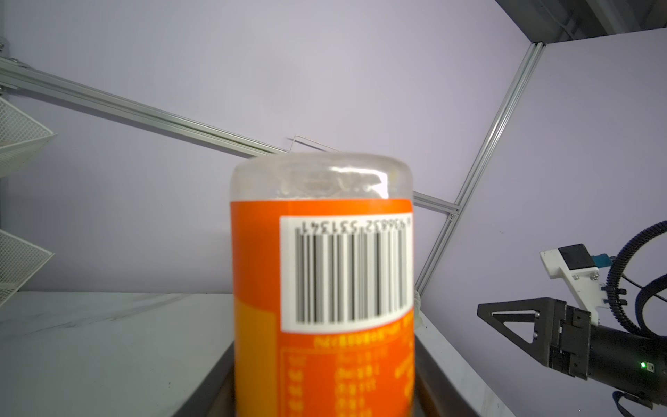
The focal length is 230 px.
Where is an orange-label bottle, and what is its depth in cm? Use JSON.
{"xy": [325, 342], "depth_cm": 5.4}
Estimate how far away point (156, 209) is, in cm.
53.1
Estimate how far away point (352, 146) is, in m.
0.65
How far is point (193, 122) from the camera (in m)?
0.48
